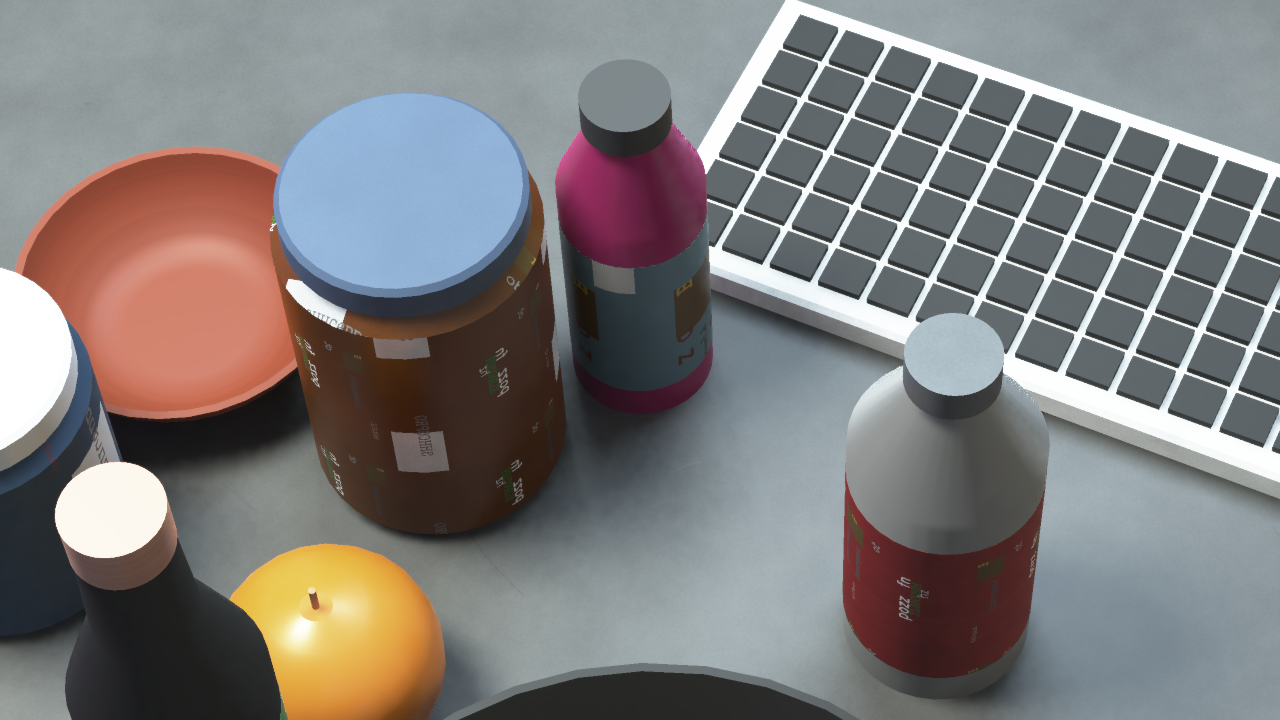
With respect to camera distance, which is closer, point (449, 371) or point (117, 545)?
point (117, 545)

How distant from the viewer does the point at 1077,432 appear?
3.707ft

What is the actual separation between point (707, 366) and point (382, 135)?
0.172 m

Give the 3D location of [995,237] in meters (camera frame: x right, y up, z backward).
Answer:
(0.128, 0.044, -1.158)

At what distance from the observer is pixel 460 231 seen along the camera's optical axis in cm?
101.0

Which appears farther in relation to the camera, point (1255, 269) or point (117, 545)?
point (1255, 269)

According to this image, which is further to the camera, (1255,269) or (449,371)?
(1255,269)

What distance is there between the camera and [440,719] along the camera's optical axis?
1076mm

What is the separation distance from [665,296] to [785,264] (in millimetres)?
83

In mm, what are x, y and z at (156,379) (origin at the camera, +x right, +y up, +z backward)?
(-174, -7, -1154)

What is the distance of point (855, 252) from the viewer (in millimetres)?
1160

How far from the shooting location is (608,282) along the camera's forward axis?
1.077 m

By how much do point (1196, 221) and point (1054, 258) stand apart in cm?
5.5

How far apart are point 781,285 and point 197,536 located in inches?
8.90

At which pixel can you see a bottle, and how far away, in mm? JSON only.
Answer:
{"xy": [942, 514], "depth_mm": 980}

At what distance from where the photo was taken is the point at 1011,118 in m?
1.189

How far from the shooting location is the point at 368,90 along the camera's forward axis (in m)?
1.230

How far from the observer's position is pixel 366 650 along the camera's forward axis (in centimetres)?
101.8
